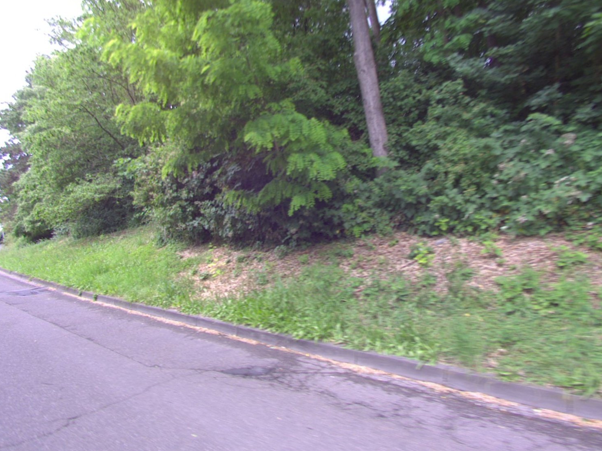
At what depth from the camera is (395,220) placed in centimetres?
767

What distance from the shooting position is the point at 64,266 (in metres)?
14.3

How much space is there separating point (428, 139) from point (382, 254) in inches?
90.4

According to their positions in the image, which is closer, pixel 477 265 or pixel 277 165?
pixel 477 265

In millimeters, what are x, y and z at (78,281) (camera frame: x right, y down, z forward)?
(-5962, 1455, 10543)

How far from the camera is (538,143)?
669cm

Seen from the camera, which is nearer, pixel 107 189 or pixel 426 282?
pixel 426 282

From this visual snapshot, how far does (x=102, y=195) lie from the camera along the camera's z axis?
51.3 ft

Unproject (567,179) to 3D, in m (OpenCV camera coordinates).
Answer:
(3.73, -0.63, 5.96)

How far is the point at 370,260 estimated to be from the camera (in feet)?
23.0

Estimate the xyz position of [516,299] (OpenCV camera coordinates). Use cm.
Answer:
(256, 86, 498)

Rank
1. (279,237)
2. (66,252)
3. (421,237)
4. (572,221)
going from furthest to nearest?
(66,252)
(279,237)
(421,237)
(572,221)

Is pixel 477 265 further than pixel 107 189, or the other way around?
pixel 107 189

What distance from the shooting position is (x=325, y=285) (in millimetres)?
6455

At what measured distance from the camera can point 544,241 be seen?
19.8 feet

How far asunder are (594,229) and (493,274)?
158 centimetres

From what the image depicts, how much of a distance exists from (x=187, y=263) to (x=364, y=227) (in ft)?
14.7

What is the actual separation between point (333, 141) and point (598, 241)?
13.9 feet

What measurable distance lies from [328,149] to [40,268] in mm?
12797

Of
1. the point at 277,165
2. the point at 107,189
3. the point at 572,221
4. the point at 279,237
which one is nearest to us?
the point at 572,221

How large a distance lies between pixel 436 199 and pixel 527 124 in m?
2.01

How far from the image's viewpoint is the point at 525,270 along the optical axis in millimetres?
5460

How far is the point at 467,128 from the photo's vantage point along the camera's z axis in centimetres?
714
